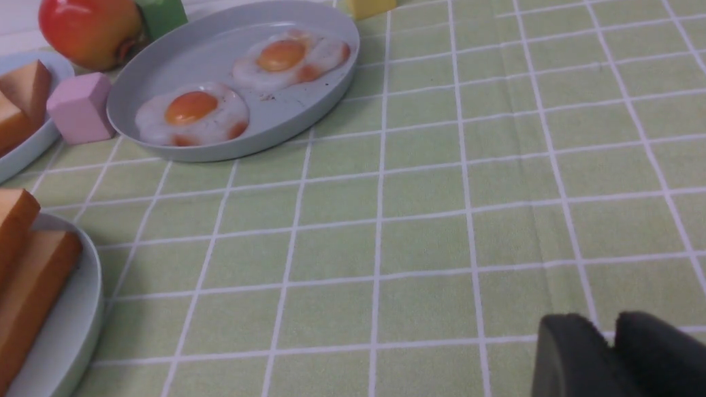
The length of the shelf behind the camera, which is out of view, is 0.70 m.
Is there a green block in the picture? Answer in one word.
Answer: Yes
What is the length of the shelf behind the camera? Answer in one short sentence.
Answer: The shelf behind the camera is 0.70 m long.
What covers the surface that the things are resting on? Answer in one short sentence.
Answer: It is covered by a light green cloth with a pale grid pattern.
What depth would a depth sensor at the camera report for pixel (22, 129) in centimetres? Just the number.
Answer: 43
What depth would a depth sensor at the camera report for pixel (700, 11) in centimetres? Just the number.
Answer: 41
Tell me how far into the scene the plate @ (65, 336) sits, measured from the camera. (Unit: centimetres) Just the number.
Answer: 31
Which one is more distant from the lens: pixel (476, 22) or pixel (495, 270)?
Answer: pixel (476, 22)
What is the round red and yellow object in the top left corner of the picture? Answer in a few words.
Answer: An apple-like fruit
